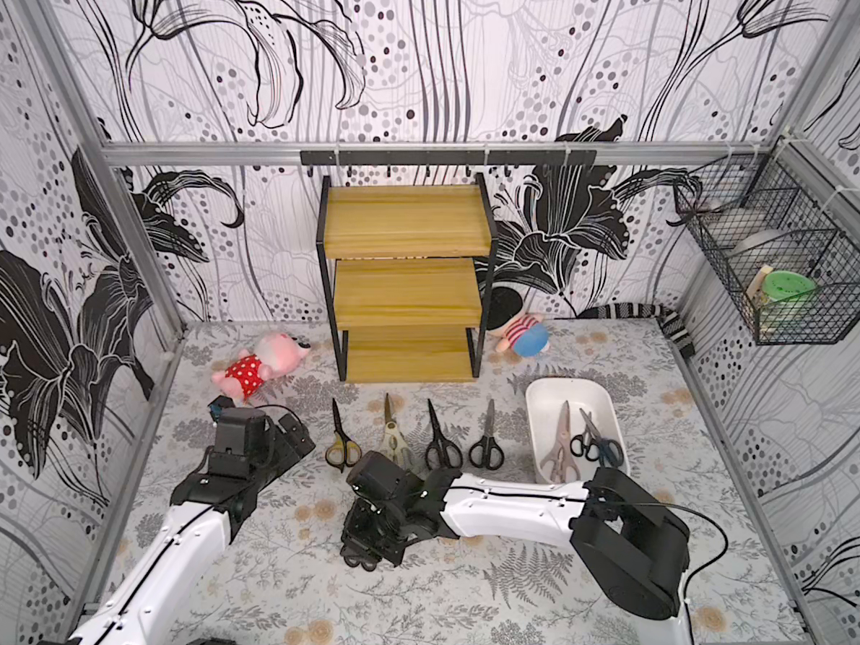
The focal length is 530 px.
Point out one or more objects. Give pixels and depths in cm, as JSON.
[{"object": "green lid in basket", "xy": [778, 285], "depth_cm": 81.0}, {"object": "striped plush tail", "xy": [669, 318], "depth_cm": 123.4}, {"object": "black wire basket", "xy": [799, 262], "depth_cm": 91.2}, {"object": "wooden three tier shelf", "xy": [406, 266], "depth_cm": 113.4}, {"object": "blue pink plush toy", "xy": [527, 336], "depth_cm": 113.8}]
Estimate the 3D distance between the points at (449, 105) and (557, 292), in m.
0.50
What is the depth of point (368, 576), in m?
0.87
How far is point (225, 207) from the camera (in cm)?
104.0
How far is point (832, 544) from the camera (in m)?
0.83
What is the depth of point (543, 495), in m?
0.56
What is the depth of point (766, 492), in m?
0.99
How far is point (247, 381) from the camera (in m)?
1.06
